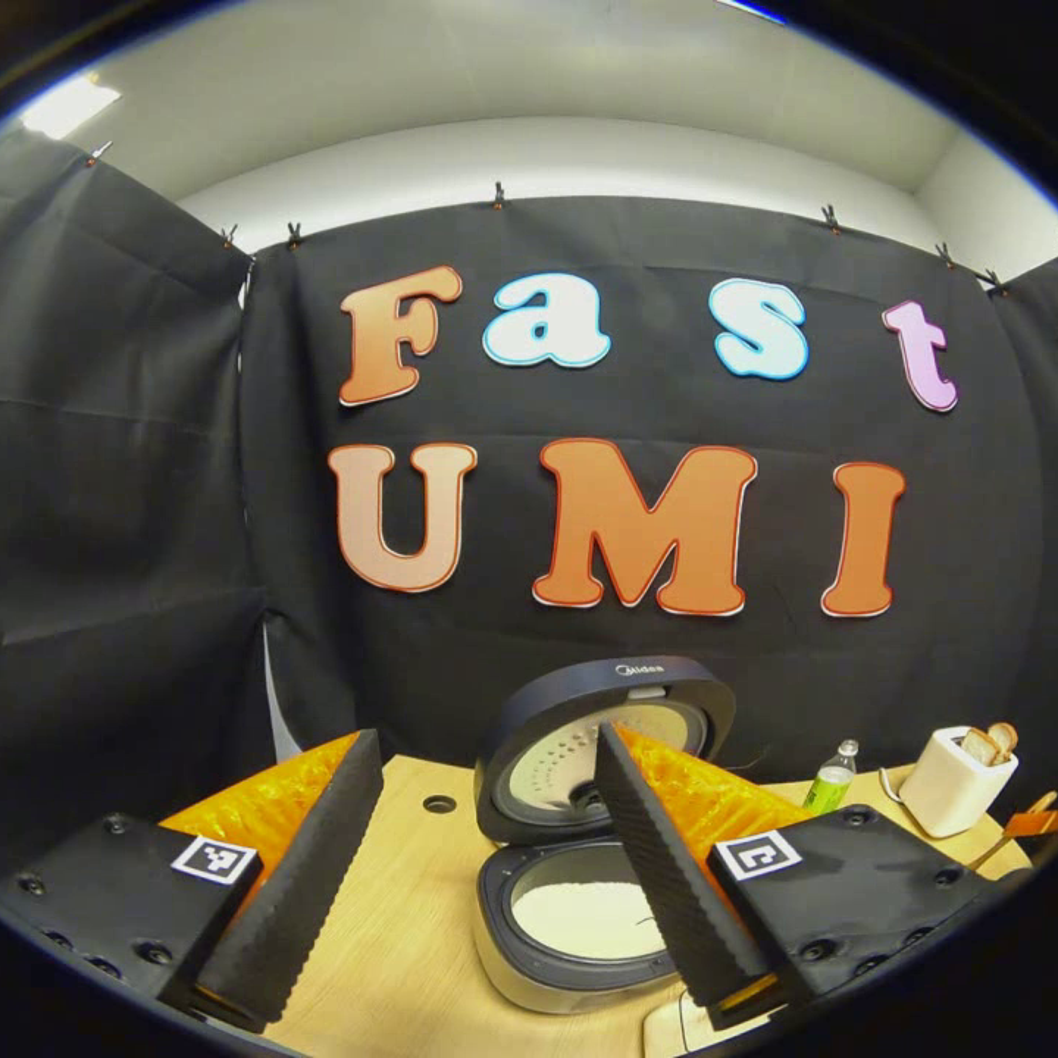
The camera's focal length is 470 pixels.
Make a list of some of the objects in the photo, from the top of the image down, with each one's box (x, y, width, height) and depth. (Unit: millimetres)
- orange letter sign: [339, 266, 122, 141], 869 mm
- orange letter sign: [532, 439, 225, 177], 714 mm
- orange letter sign: [328, 444, 148, 148], 908 mm
- orange letter sign: [820, 463, 85, 154], 622 mm
- green bottle: [804, 739, 54, 75], 428 mm

